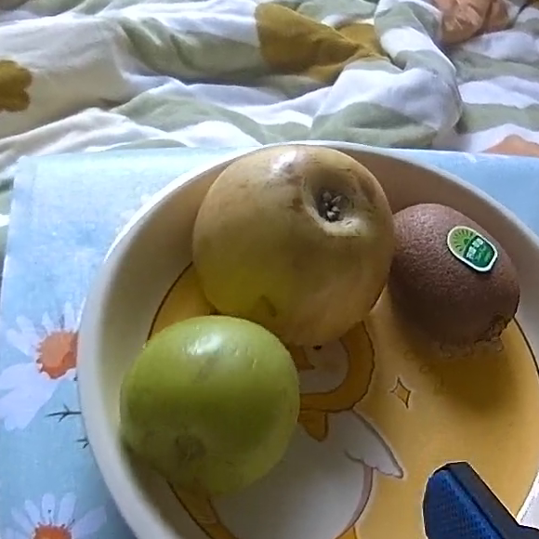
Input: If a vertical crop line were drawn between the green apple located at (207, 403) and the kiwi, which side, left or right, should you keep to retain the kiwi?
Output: right
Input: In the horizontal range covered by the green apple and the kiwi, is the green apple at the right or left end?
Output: left
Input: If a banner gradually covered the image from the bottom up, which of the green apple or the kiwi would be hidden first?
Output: the green apple
